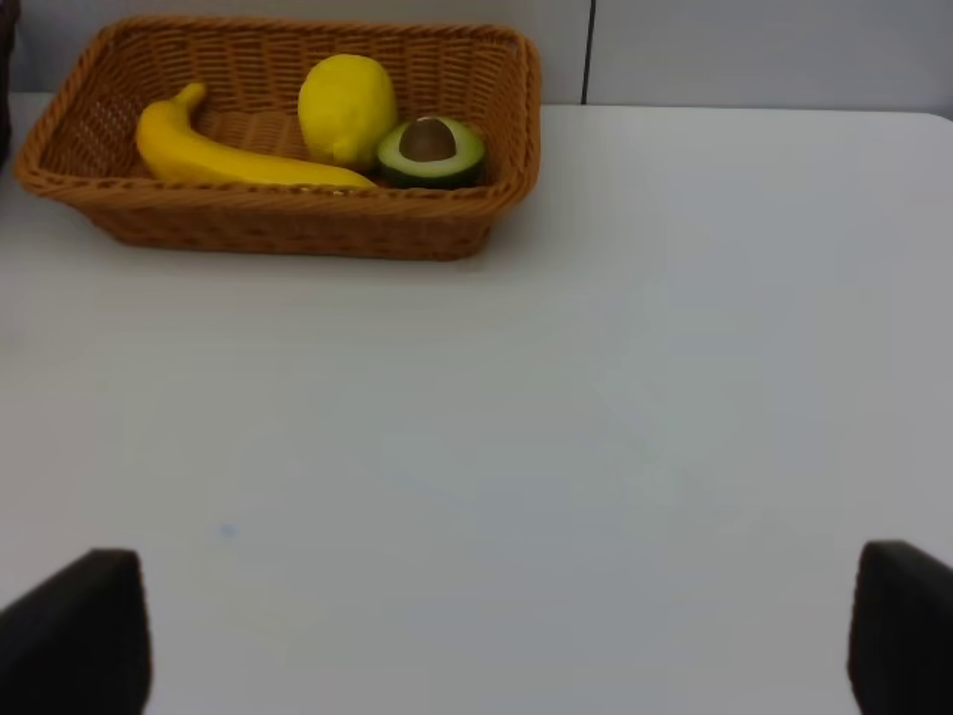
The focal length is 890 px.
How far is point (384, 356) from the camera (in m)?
0.50
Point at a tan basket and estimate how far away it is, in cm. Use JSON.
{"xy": [285, 230], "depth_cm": 52.2}
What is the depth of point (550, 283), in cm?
53.7
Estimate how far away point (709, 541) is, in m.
0.41
